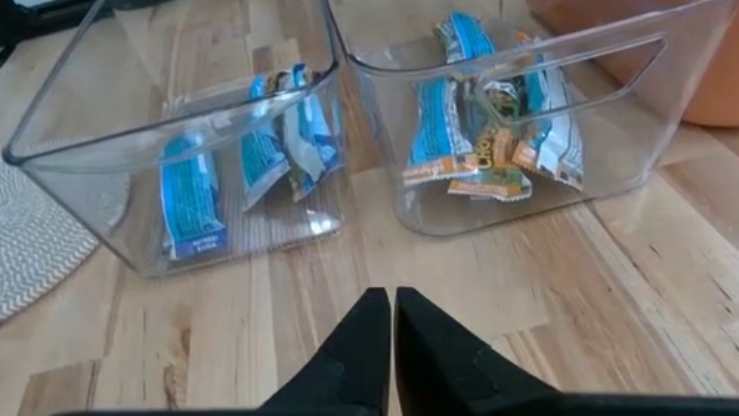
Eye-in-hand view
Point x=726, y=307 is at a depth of 21.0 centimetres.
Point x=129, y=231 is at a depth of 24.8 centimetres.
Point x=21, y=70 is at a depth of 55.0 centimetres.
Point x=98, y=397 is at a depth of 22.0 centimetres.
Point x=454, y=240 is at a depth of 26.0 centimetres.
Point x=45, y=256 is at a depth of 29.7 centimetres.
